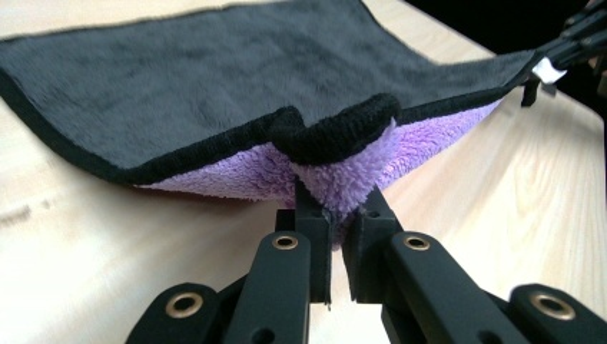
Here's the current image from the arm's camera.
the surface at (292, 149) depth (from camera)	8.4 centimetres.
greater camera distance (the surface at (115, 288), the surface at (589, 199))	The surface at (589, 199).
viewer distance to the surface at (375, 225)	7.6 centimetres.
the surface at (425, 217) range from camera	20.7 centimetres.
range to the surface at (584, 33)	30.3 centimetres.
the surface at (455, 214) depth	21.8 centimetres.
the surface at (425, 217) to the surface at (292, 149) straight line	15.3 centimetres.
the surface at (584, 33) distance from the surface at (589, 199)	16.3 centimetres.
